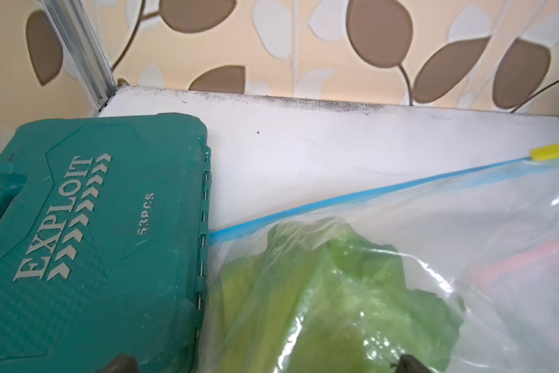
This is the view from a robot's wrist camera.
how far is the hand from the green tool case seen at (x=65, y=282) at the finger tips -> 15.2 cm
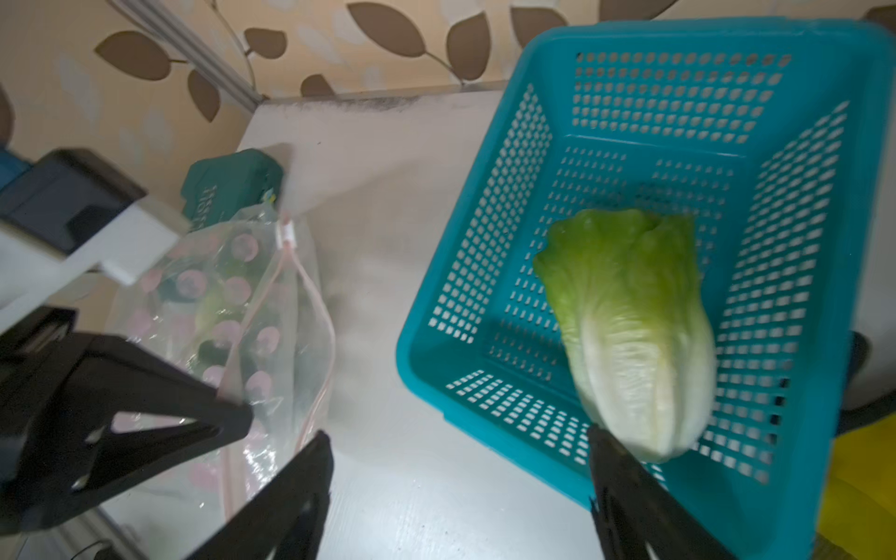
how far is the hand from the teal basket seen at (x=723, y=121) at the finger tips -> 37.3 cm
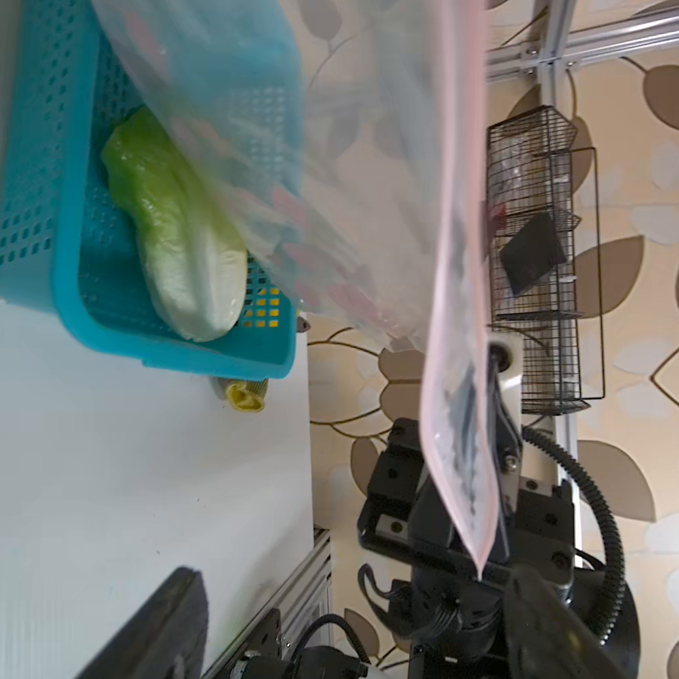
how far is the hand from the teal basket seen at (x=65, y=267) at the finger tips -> 20.7 cm
